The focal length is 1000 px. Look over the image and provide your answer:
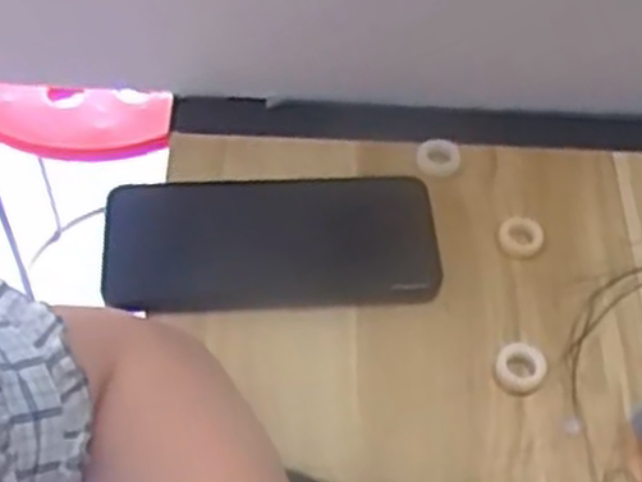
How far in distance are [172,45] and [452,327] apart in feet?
0.666

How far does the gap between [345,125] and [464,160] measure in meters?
0.080

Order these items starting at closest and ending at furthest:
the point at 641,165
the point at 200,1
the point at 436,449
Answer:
the point at 436,449
the point at 200,1
the point at 641,165

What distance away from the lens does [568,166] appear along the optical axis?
0.543 metres

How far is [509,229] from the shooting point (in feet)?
1.672

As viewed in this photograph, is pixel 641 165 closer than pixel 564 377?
No

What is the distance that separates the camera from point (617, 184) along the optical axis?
535 millimetres

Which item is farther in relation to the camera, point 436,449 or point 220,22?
point 220,22

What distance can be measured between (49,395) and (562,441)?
226 millimetres

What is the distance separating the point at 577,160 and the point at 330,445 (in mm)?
220

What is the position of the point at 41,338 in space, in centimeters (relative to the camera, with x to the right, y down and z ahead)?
(-9.5, 3.3, 34.4)

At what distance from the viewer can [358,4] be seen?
0.473m

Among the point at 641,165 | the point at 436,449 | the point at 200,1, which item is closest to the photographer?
the point at 436,449

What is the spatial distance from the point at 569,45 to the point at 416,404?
0.202 meters

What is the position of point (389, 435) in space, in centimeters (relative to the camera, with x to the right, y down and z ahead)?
(3.1, 8.7, 44.0)

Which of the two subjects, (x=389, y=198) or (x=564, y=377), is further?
(x=389, y=198)

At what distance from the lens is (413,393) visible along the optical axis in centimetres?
45.6

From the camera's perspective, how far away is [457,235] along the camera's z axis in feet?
1.663

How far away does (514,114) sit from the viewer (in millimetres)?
564

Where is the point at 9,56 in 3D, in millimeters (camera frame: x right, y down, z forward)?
(-166, -98, 553)

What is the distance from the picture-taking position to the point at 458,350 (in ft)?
1.535

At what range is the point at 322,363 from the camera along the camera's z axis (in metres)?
0.467

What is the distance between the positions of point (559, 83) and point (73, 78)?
267 millimetres
